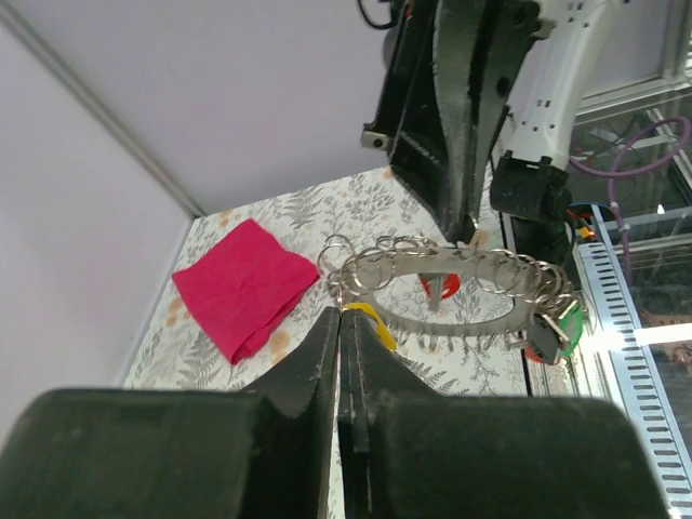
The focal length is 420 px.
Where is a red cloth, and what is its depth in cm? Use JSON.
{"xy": [249, 281], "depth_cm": 78.3}
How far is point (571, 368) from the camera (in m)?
0.487
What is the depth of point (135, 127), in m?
0.903
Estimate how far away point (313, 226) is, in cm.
83.7
